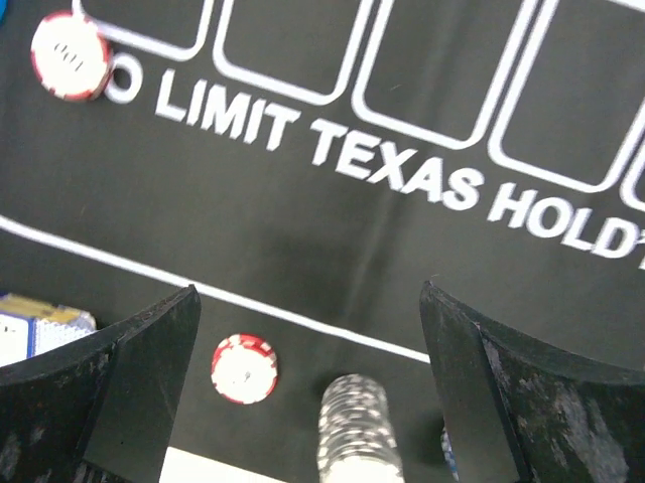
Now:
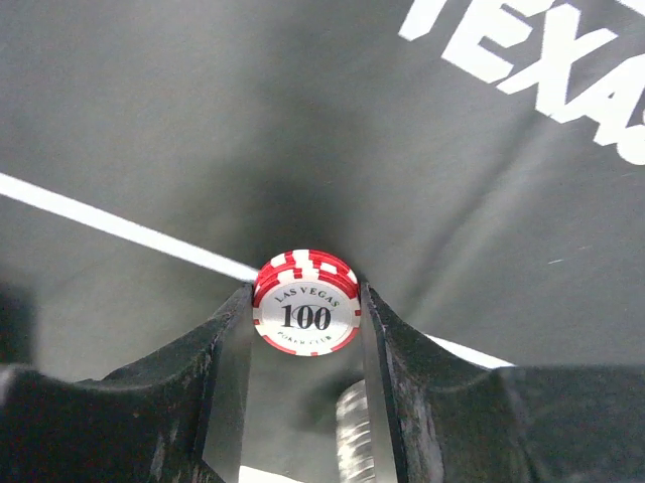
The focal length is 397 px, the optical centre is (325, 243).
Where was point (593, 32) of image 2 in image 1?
[404, 150]
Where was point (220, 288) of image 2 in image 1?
[235, 314]
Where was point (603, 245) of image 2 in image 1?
[461, 261]
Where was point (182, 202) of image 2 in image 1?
[212, 261]
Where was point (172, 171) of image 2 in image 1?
[206, 244]
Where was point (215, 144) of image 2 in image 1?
[227, 227]
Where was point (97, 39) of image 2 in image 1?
[171, 183]
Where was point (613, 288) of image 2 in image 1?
[481, 290]
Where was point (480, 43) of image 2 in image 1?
[351, 162]
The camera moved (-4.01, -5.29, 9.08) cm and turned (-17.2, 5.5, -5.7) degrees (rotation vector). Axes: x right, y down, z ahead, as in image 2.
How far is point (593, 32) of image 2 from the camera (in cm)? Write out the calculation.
In image 1: (404, 150)
Lens distortion: small
Without the rotation = (404, 150) rotated by (17.2, -5.5, 5.7) degrees = (388, 21)
Disparity in x = 388 - 593 = -205 px
Pixels from centre = 388 - 325 = 63 px
Depth = (focal length * move right - pixels from centre * move ahead) / disparity = (397 * (-4.01) - 63 * 9.08) / (-205) = (-1591.97 - 572.04) / (-205) = -2164.01 / (-205) = 10.6 cm
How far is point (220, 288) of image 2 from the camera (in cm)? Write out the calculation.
In image 1: (235, 314)
Lens distortion: small
Without the rotation = (235, 314) rotated by (17.2, -5.5, 5.7) degrees = (193, 183)
Disparity in y = 183 - 288 = -105 px
Pixels from centre = 183 - 243 = -60 px
Depth = (focal length * move down - pixels from centre * move ahead) / disparity = (397 * (-5.29) - (-60) * 9.08) / (-105) = (-2100.13 - (-544.8)) / (-105) = -1555.33 / (-105) = 14.8 cm
